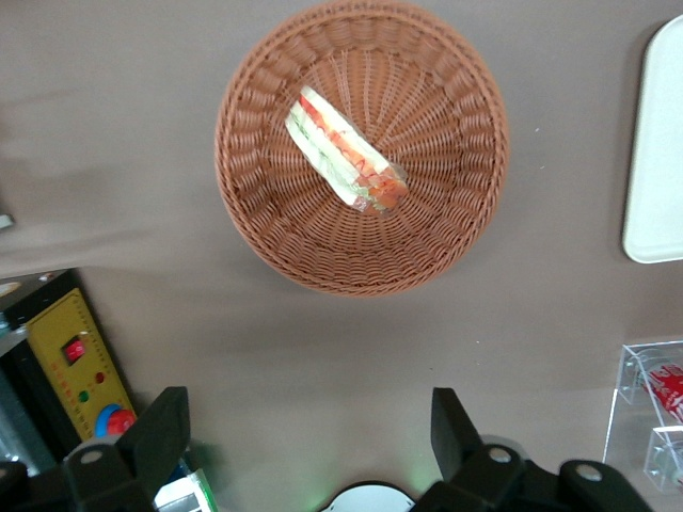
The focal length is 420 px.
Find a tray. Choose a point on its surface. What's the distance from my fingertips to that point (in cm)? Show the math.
Where the fingertips would meet: at (313, 394), depth: about 16.3 cm
Tray: at (655, 148), depth: about 45.7 cm
Forward = object depth - fingertip depth = 45.7 - 16.3 = 29.4 cm
Right of the fingertips: about 35.8 cm
Down from the fingertips: about -17.8 cm
Distance = sqrt(forward^2 + right^2 + down^2) = sqrt(29.4^2 + 35.8^2 + (-17.8)^2) = 49.6 cm
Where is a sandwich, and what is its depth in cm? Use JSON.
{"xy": [344, 150], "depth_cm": 36.7}
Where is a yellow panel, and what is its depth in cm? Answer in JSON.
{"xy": [69, 358], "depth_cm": 48.4}
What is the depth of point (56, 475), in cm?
10.3
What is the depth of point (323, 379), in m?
0.584
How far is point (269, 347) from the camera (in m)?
0.565
